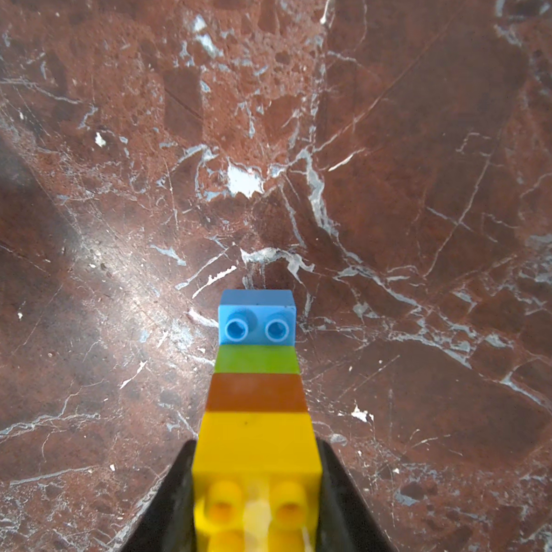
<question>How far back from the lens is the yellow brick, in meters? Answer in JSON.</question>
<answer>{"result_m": 0.079}</answer>
